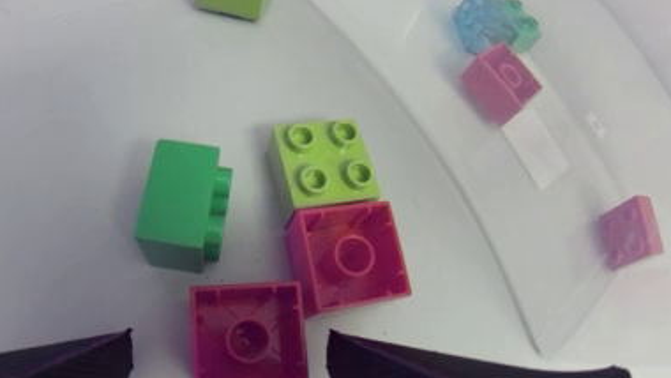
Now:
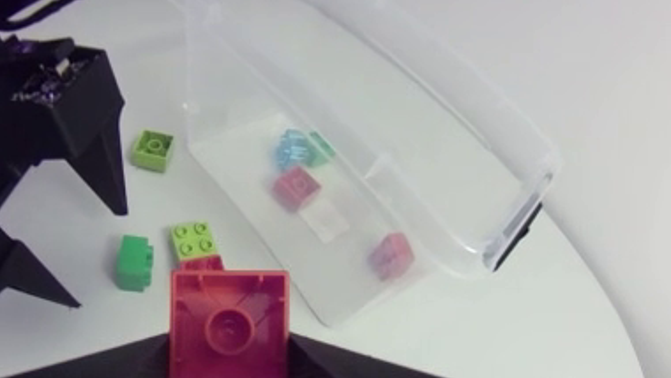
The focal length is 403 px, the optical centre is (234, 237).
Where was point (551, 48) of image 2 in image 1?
out of view
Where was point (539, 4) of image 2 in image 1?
out of view
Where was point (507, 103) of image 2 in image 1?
out of view
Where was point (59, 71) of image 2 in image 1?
out of view
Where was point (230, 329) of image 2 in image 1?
moved
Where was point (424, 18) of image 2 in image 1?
out of view
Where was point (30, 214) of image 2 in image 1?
out of view
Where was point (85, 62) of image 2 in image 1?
out of view
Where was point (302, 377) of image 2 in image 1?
on the gripper
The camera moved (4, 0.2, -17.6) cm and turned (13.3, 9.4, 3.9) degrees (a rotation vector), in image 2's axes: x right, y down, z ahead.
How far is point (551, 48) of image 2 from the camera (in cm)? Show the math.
In image 1: out of view, so can't triangulate
Depth ≈ 37.1 cm
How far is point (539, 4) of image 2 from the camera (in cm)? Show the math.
In image 1: out of view, so can't triangulate
Depth ≈ 35.0 cm
